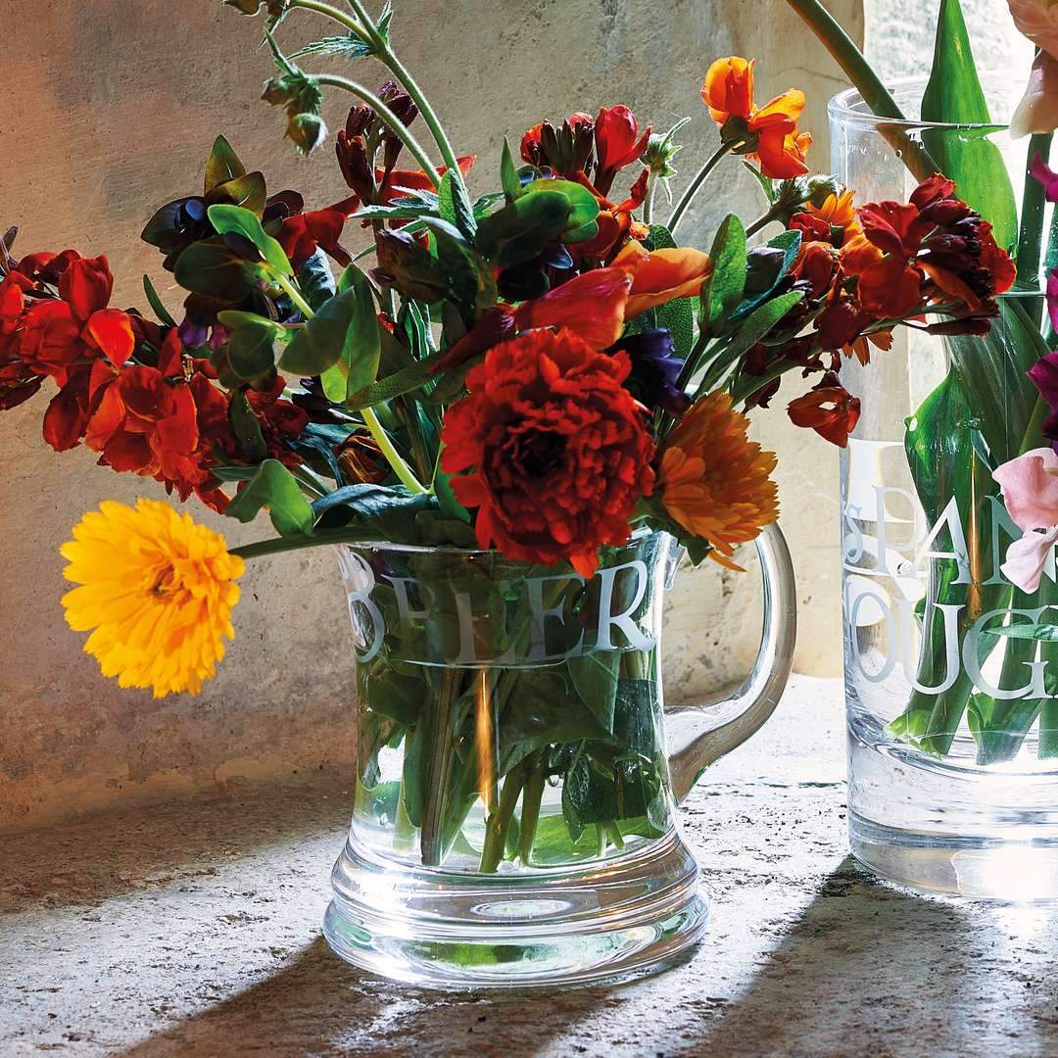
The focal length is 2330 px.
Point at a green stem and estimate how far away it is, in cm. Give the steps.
Position in the image: (364, 411)
Edge pixels: (277, 272), (417, 494)
Span in the image = sqrt((417 - 277)^2 + (494 - 272)^2) = 262 px
True span: about 7.2 cm
Distance = focal length * true span / span in the image = 2330 * 7.2 / 262 = 64.0 cm
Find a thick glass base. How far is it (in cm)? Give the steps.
Position in the image: (517, 921)
Edge pixels: (324, 927), (704, 914)
Span in the image = sqrt((704 - 324)^2 + (927 - 914)^2) = 380 px
True span: about 11.2 cm
Distance = focal length * true span / span in the image = 2330 * 11.2 / 380 = 68.7 cm
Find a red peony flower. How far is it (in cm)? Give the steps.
Position in the image: (550, 449)
Edge pixels: (532, 332), (583, 576)
Span in the image = sqrt((583 - 532)^2 + (576 - 332)^2) = 249 px
True span: about 6.2 cm
Distance = focal length * true span / span in the image = 2330 * 6.2 / 249 = 58.0 cm
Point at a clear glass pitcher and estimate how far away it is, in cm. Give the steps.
Position in the image: (528, 763)
Edge pixels: (449, 985), (639, 534)
Span in the image = sqrt((639 - 449)^2 + (985 - 534)^2) = 489 px
True span: about 14.2 cm
Distance = focal length * true span / span in the image = 2330 * 14.2 / 489 = 67.7 cm
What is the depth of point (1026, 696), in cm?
72.7
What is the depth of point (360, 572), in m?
0.681
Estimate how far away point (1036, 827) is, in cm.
73.3
